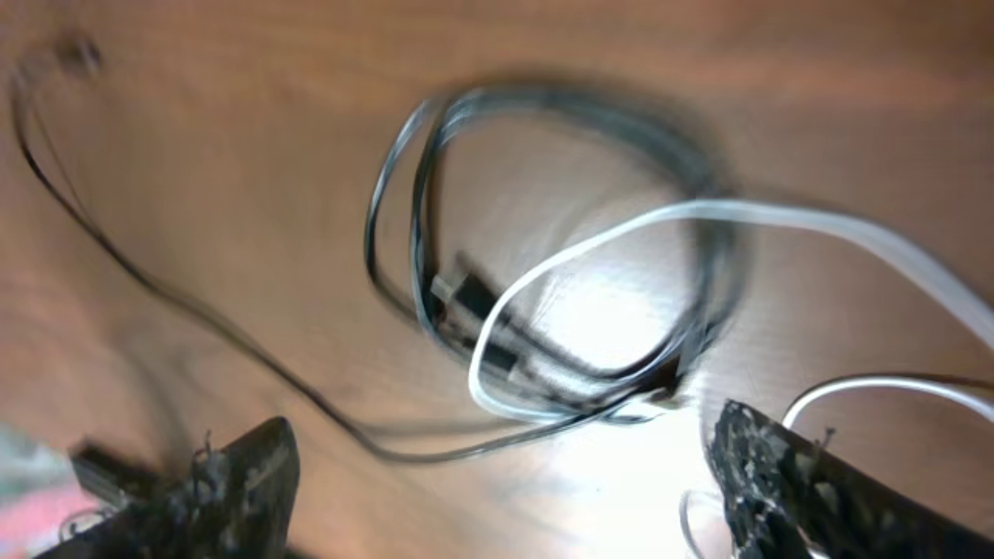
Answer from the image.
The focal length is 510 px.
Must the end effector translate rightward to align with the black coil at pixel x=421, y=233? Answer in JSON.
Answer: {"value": false}
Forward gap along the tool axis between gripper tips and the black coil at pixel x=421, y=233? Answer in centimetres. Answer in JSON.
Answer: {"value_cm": 17.8}
